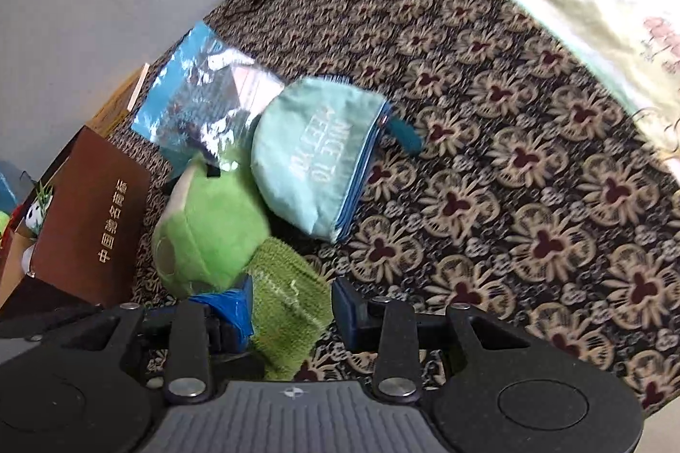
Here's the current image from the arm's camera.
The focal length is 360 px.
gripper opening for the pale teal pouch ... 0.074 m
the brown box at (103, 229)–the pale teal pouch at (315, 161) distance ... 0.247 m
larger camera distance the brown box or the pale teal pouch ... The brown box
